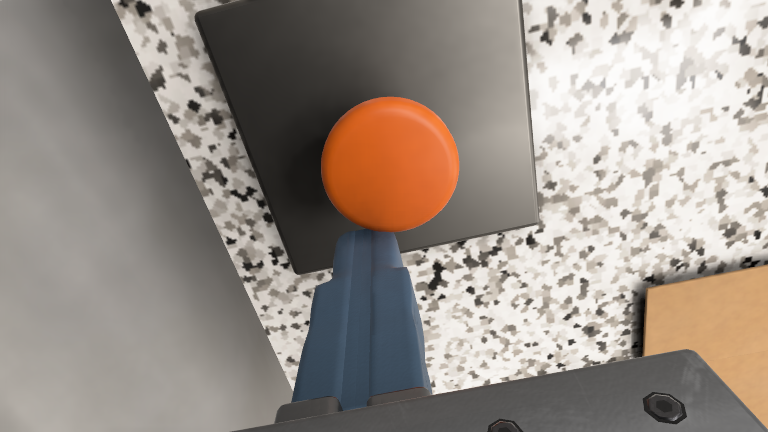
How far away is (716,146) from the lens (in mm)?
191

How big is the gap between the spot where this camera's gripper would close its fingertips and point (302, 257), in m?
0.059

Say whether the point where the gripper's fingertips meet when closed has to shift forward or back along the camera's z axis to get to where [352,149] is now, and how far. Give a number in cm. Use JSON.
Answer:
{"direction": "back", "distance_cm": 2.6}

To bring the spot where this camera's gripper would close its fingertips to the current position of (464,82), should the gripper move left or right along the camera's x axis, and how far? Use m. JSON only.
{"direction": "right", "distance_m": 0.037}

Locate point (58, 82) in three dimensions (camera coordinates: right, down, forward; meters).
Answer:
(-0.378, -0.155, 0.494)

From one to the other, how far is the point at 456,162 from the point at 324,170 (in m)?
0.041

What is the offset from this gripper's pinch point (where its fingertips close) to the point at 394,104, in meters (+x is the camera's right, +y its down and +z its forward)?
(0.008, -0.045, -0.030)

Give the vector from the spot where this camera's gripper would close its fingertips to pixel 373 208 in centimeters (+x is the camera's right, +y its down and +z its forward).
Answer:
(0.1, -1.5, -1.7)

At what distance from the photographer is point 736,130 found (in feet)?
0.617

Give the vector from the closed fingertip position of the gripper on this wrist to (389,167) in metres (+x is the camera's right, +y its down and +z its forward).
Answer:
(0.007, -0.028, -0.023)

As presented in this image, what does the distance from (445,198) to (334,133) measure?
0.040 meters

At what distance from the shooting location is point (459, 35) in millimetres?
160

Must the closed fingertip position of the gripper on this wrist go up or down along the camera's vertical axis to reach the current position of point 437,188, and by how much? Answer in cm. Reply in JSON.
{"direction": "up", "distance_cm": 2.2}

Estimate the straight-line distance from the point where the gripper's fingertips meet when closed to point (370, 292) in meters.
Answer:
0.041

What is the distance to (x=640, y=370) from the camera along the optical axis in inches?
2.39

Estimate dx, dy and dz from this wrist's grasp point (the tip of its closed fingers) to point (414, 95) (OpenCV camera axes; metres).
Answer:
(0.017, -0.061, 0.016)

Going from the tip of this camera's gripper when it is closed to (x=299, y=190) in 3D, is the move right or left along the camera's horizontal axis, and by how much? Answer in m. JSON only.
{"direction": "left", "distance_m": 0.032}

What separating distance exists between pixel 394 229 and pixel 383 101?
0.136 feet

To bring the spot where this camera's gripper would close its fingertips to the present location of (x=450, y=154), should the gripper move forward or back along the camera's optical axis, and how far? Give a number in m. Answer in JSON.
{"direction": "back", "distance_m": 0.024}

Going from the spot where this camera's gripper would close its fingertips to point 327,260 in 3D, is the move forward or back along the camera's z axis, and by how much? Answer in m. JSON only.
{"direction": "forward", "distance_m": 0.049}
